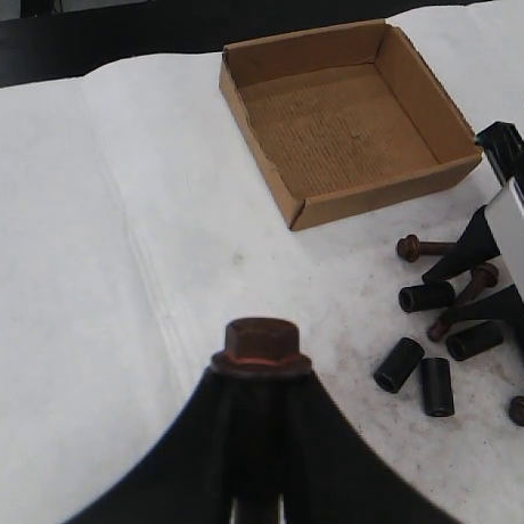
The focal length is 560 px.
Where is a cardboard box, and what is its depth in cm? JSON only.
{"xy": [352, 128], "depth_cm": 46.7}
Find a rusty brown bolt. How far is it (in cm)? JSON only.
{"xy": [483, 276], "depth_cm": 40.0}
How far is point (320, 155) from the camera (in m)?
0.45
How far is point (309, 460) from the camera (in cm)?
8.2
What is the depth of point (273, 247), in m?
0.40
